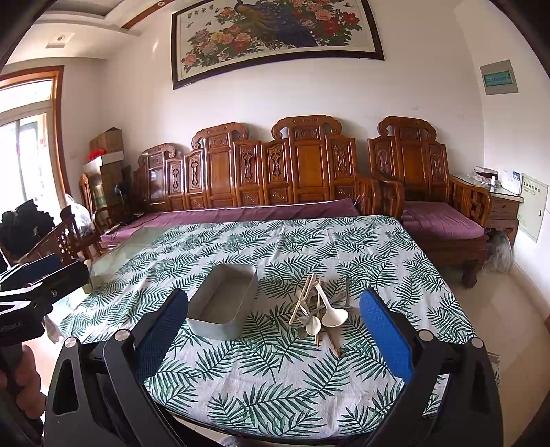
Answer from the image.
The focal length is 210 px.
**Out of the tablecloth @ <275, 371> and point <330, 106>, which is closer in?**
tablecloth @ <275, 371>

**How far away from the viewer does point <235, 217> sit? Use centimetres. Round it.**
139

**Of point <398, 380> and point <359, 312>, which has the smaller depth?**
point <398, 380>

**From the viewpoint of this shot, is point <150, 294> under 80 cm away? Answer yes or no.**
yes

